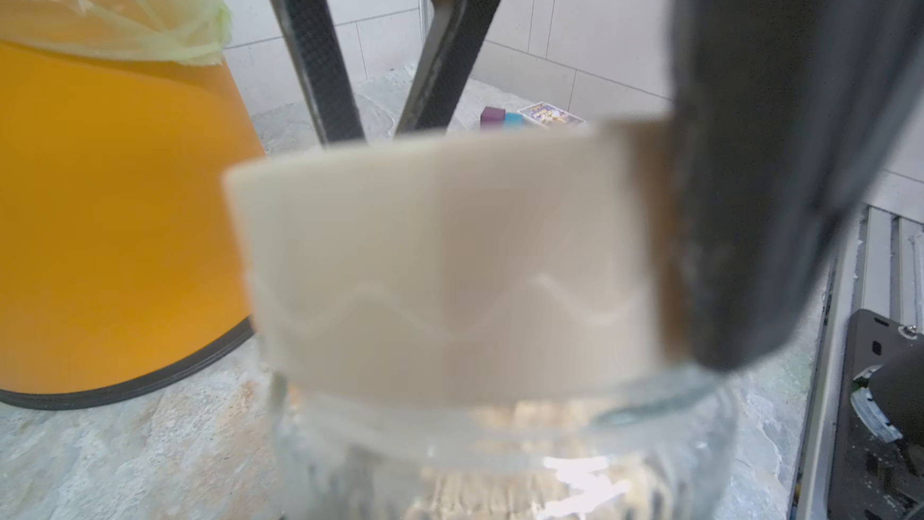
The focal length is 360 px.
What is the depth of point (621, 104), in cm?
55.9
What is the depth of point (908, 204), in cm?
42.3
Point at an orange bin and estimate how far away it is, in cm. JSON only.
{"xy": [122, 298], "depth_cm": 20.0}
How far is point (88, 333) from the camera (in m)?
0.200
